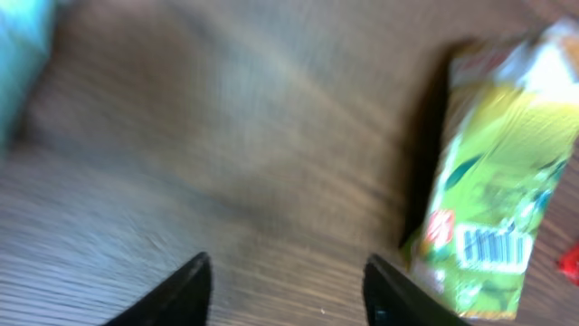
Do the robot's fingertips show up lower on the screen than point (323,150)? Yes.
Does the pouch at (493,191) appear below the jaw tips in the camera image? No.
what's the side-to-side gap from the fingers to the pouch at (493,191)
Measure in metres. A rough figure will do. 0.10 metres to the right.
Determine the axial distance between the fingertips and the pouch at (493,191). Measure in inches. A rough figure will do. 2 inches.
